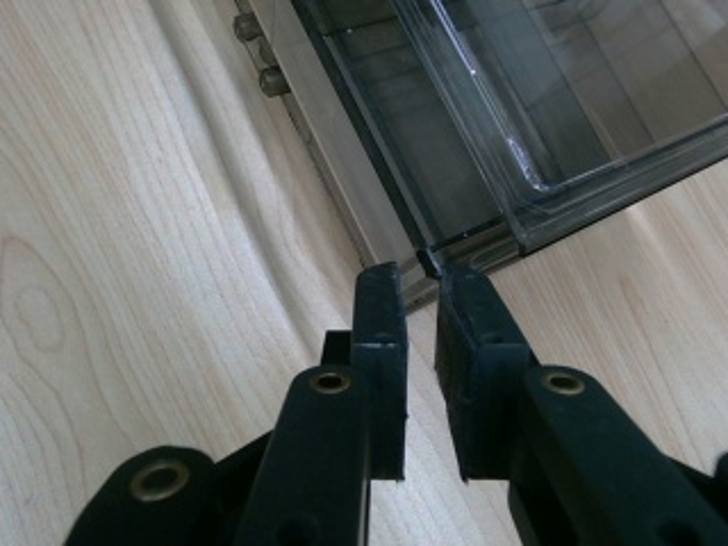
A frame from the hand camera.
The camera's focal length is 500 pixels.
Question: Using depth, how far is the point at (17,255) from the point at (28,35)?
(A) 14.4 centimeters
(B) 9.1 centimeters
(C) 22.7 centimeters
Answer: (B)

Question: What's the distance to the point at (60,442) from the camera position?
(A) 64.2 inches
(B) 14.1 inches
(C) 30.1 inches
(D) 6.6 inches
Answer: (D)

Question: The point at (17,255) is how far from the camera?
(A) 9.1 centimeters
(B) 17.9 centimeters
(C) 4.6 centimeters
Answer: (B)

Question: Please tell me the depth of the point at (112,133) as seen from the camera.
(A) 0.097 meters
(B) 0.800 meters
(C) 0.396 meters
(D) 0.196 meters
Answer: (D)

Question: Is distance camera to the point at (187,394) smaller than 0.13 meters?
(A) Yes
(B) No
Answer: (B)

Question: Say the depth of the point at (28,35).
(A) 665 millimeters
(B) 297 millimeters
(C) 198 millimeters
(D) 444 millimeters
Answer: (C)

